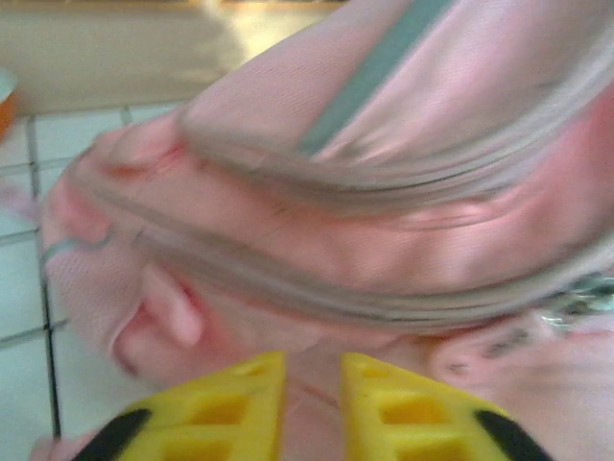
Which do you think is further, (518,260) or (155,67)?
(155,67)

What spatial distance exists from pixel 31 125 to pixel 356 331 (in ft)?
1.556

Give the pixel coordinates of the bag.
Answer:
(385, 221)

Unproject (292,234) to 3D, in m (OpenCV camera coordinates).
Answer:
(-0.004, 0.001, 0.128)

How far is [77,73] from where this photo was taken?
1.487ft

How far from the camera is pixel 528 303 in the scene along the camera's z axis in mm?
94

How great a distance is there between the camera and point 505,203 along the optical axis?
0.335 ft

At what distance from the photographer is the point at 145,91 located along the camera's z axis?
0.503 meters

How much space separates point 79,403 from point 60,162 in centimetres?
26.2

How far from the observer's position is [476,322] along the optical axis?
99mm

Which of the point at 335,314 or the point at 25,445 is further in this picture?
the point at 25,445

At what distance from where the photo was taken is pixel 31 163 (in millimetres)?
378

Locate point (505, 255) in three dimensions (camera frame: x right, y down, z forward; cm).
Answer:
(5.3, 0.6, 10.0)

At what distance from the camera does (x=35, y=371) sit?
9.28 inches

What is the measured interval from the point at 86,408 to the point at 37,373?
42 millimetres

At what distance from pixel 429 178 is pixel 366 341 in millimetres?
52

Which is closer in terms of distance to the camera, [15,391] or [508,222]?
[508,222]

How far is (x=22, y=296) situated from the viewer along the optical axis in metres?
0.272
